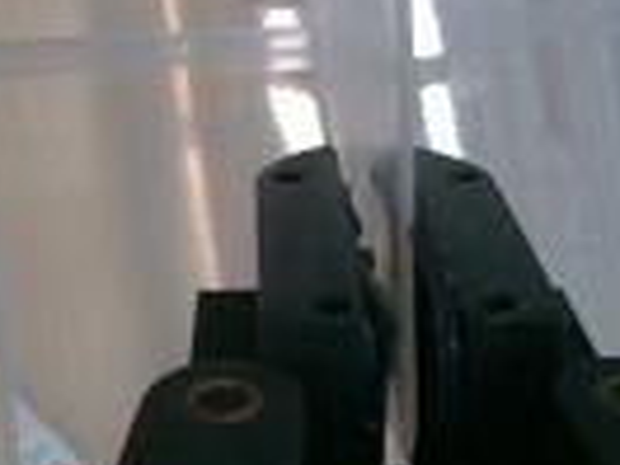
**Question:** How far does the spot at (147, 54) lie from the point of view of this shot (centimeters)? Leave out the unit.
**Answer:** 27.8

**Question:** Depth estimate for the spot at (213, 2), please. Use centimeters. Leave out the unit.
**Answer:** 28.4

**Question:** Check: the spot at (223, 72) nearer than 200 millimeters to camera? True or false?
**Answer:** false

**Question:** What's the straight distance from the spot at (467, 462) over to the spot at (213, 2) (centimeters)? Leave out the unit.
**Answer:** 22.4

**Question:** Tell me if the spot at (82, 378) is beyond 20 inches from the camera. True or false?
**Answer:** false

